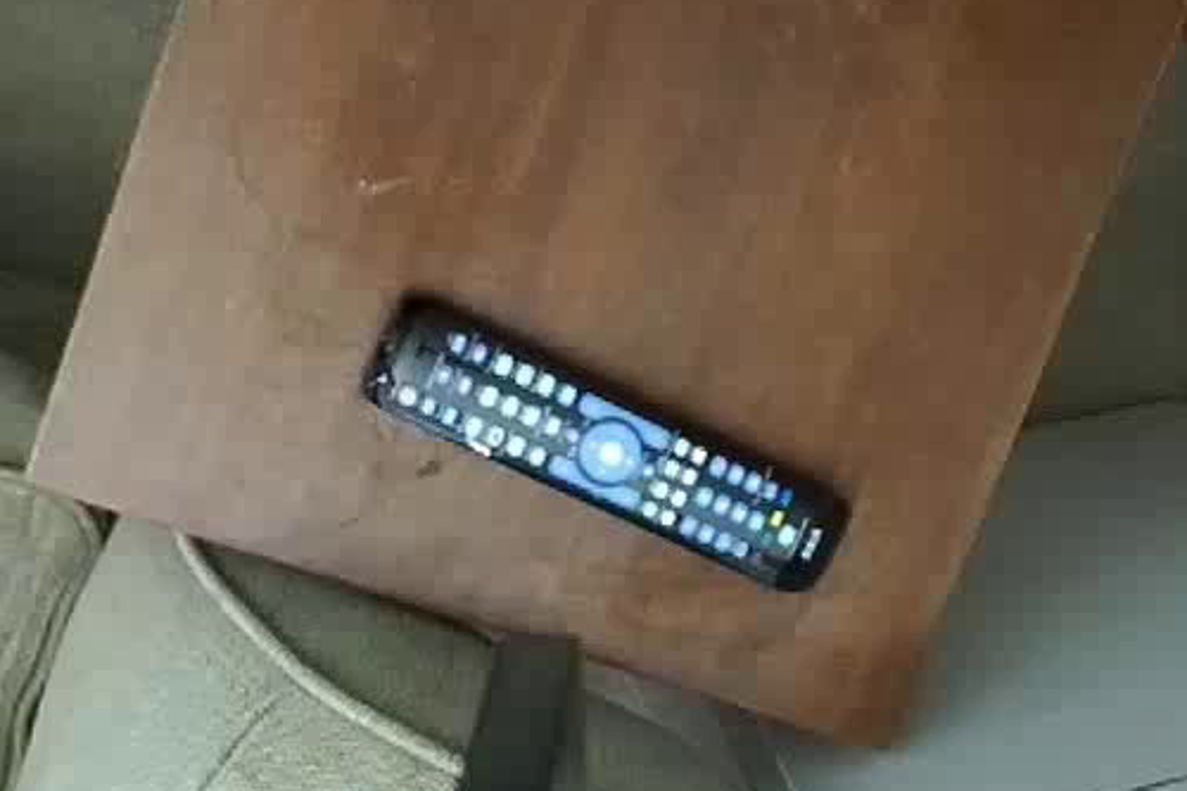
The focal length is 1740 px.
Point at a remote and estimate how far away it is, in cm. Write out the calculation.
Location: (471, 385)
Edges: (381, 345), (834, 548)
Span in the image = sqrt((834 - 381)^2 + (548 - 345)^2) = 496 px
Actual span: about 21.2 cm
Distance = focal length * actual span / span in the image = 1740 * 21.2 / 496 = 74.4 cm
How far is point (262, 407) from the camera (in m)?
0.73
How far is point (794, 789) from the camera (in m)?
0.73
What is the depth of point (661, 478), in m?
0.74
